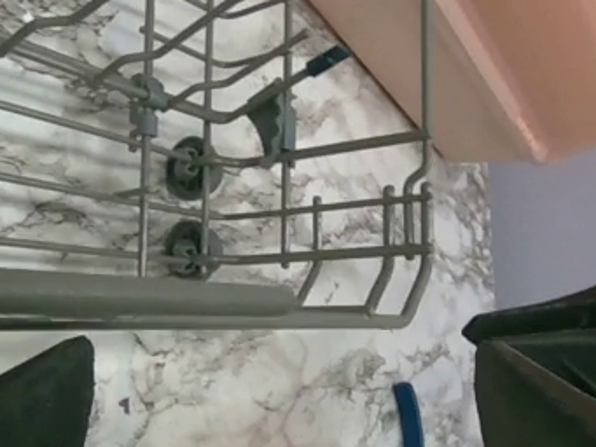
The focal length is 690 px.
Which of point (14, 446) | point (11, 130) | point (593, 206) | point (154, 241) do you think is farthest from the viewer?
point (593, 206)

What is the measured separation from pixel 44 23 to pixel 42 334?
14.9cm

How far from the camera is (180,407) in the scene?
0.390 m

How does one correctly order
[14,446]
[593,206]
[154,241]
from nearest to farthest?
[14,446] → [154,241] → [593,206]

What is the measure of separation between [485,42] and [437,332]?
0.983 feet

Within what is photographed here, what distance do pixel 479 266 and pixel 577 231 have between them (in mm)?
131

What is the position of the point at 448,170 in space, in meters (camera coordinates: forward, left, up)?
(0.758, -0.166, 0.058)

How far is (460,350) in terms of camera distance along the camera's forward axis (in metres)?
0.743

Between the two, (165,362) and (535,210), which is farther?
(535,210)

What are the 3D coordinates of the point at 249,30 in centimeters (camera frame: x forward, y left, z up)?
(47.9, 3.3, 13.1)

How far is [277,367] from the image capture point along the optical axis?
0.468 meters

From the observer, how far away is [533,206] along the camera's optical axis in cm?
85.5

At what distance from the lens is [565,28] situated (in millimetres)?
509

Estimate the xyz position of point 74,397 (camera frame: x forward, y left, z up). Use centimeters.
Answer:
(13.4, 4.4, -3.4)

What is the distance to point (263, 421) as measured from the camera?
449mm

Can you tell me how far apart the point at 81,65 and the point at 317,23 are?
24.8 centimetres

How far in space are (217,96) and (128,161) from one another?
0.092 metres

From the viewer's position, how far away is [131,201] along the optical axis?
14.50 inches

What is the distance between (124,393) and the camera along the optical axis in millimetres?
357

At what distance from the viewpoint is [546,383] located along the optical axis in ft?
0.366

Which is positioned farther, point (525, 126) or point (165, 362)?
point (525, 126)

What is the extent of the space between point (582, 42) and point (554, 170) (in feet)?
1.133

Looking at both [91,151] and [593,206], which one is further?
[593,206]
